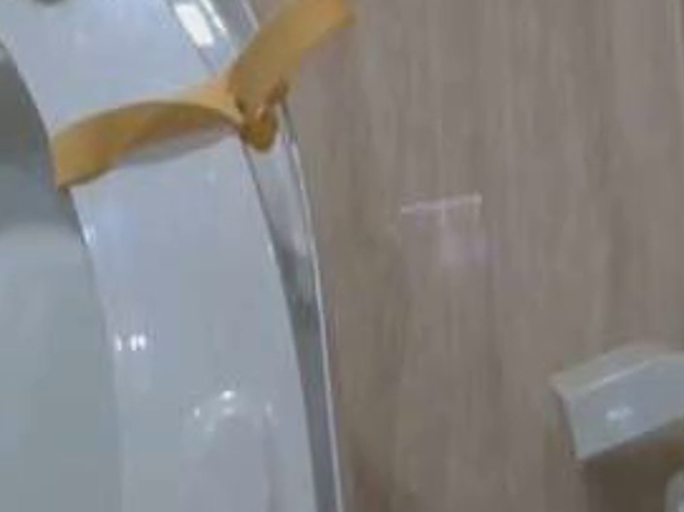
Question: how far past the spot at pixel <41, 485> is the spot at pixel <493, 195>, depth-wise
Report lengths in centimetres. Return JSON.
Answer: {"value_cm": 24.8}

Question: I need to know: is the spot at pixel <160, 445> nearer the camera than the spot at pixel <501, 114> is? Return JSON.
Answer: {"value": true}

Question: depth check: the spot at pixel <639, 167> vs the spot at pixel <61, 1>, which is farther
Return JSON.
Answer: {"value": "spot at pixel <639, 167>"}

Question: From the spot at pixel <61, 1>, how far is the spot at pixel <501, 114> (centimetres)? Return JSON.
Answer: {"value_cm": 39.2}

Question: What's the z-distance of the spot at pixel <574, 462> from the camera (centimetres)? Return JSON.
Answer: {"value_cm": 66.3}

Question: In the actual world, the spot at pixel <41, 485> is how far from the spot at pixel <493, 195> (centimetres)? Return JSON.
Answer: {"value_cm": 39.8}

